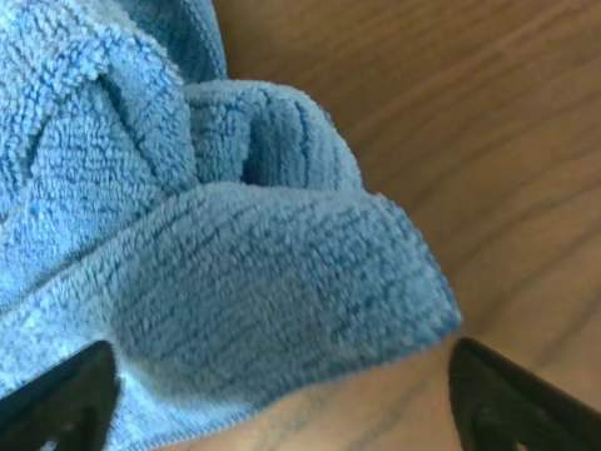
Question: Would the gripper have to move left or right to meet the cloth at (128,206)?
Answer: left

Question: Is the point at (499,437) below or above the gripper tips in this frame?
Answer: below

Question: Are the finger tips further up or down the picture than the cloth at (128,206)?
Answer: down

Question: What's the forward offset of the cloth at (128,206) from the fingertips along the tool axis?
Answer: 3 centimeters

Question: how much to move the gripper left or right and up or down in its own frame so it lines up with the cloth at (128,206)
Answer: 4 centimeters left, 3 centimeters up

